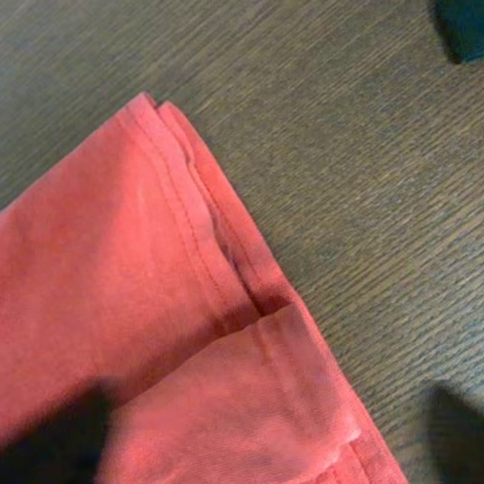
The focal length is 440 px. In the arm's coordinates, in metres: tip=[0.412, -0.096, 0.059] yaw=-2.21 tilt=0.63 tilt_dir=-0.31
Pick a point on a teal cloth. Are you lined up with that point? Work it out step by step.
Teal cloth: pixel (481, 24)
Where the gripper would land, going straight down: (309, 367)
Offset right in the image ~ 0.066 m
Offset up in the image ~ 0.124 m
Image right, in the arm's axes = (cos(yaw), sin(yaw)) = (cos(-2.21), sin(-2.21)) = (-0.597, -0.803)
Image up, in the arm's axes = (-sin(yaw), cos(yaw)) = (0.803, -0.597)
Move = offset right * image right + offset up * image up = 0.066 * (-0.597, -0.803) + 0.124 * (0.803, -0.597) = (0.060, -0.127) m
Target = tip + move = (0.412, -0.096) + (0.060, -0.127) = (0.472, -0.223) m
Length of the move = sqrt(0.060**2 + (-0.127)**2) = 0.140 m
Lined up (within 0.02 m)? 0.140 >= 0.02, so no
